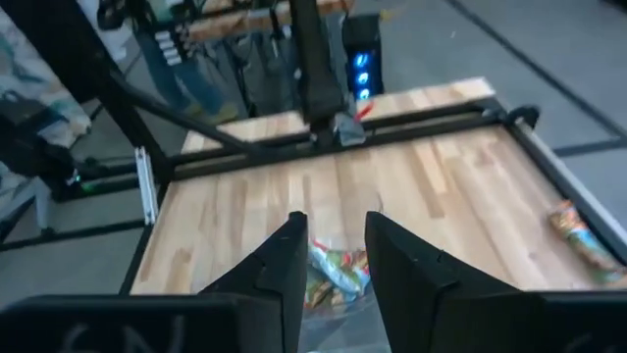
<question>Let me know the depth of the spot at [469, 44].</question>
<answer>Maybe 264.4 cm.</answer>
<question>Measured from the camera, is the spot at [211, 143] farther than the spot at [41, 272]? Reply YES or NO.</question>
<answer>NO</answer>
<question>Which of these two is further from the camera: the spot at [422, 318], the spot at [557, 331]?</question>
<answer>The spot at [422, 318].</answer>
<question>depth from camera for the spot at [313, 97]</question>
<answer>58.2 cm or so.</answer>
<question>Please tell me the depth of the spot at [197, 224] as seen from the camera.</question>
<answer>Close to 61.3 cm.</answer>
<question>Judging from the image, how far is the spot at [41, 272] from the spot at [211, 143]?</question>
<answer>About 163.4 cm.</answer>
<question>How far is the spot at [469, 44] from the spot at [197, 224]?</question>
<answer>~280.6 cm</answer>
